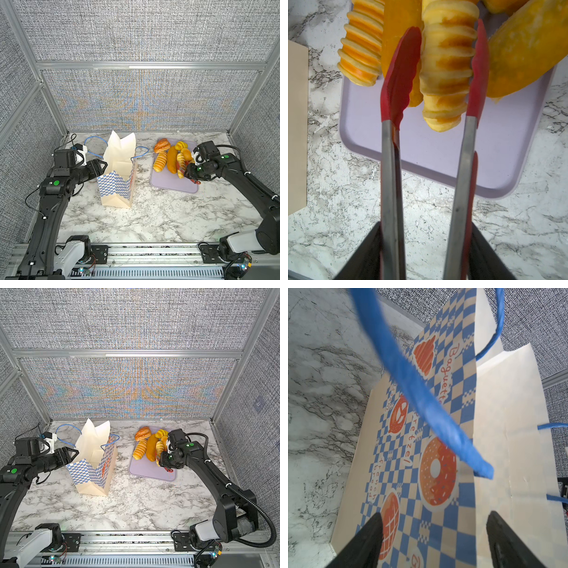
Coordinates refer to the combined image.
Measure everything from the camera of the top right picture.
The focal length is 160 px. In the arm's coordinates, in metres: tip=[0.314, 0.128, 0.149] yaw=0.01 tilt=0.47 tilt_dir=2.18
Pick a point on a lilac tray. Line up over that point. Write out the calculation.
Lilac tray: pixel (438, 154)
Spot straight below the gripper: (426, 232)
Error right in the picture ≈ -0.022 m, after correcting for the viewing angle (in raw pixels, the point is right of the landing spot)
Error up in the picture ≈ 0.021 m
Picture right, in the arm's axes = (cos(yaw), sin(yaw)) = (cos(0.01), sin(0.01)) = (1.000, 0.010)
Picture up, in the arm's axes = (-sin(yaw), cos(yaw)) = (-0.010, 1.000)
Move = error right × picture right + error up × picture up = -0.022 × (1.000, 0.010) + 0.021 × (-0.010, 1.000) = (-0.022, 0.021) m
Goal = tip + move = (0.314, 0.128) + (-0.022, 0.021) = (0.292, 0.149) m
Distance to move = √((-0.022)² + 0.021²) = 0.030 m
Lined up before moving (within 0.02 m)? 0.030 ≥ 0.02, so no
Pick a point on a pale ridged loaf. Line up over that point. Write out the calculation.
Pale ridged loaf: pixel (447, 63)
Spot straight below the gripper: (426, 232)
Error right in the picture ≈ 0.001 m
Error up in the picture ≈ 0.112 m
Picture right, in the arm's axes = (cos(yaw), sin(yaw)) = (cos(0.01), sin(0.01)) = (1.000, 0.010)
Picture up, in the arm's axes = (-sin(yaw), cos(yaw)) = (-0.010, 1.000)
Move = error right × picture right + error up × picture up = 0.001 × (1.000, 0.010) + 0.112 × (-0.010, 1.000) = (0.000, 0.112) m
Goal = tip + move = (0.314, 0.128) + (0.000, 0.112) = (0.314, 0.240) m
Distance to move = √(0.000² + 0.112²) = 0.112 m
Lined up before moving (within 0.02 m)? 0.112 ≥ 0.02, so no
